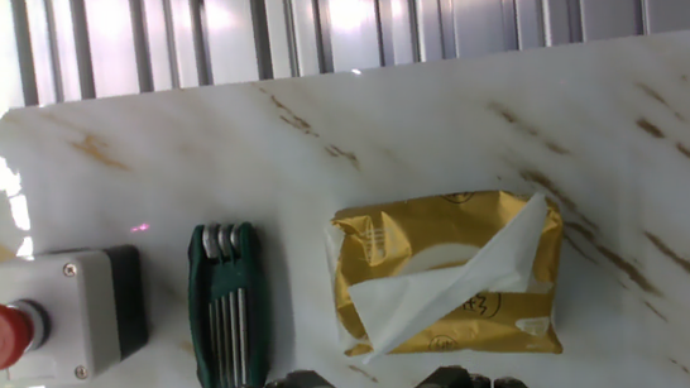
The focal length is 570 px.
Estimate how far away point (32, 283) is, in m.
0.31
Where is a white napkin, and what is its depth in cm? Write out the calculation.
Pixel: (446, 281)
Opposite edges: (364, 325), (539, 238)
Size in pixels = √((539 − 364)² + (325 − 238)²) = 195 px
True size ≈ 10.1 cm
Distance = focal length × true size / size in pixels = 570 × 10.1 / 195 = 29.5 cm
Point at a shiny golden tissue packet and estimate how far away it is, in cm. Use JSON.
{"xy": [402, 230], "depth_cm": 32.3}
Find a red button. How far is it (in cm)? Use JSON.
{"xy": [1, 338], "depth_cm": 28.7}
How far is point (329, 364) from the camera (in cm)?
37.8
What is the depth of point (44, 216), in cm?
38.0
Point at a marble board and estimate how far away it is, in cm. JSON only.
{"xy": [686, 148], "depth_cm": 35.9}
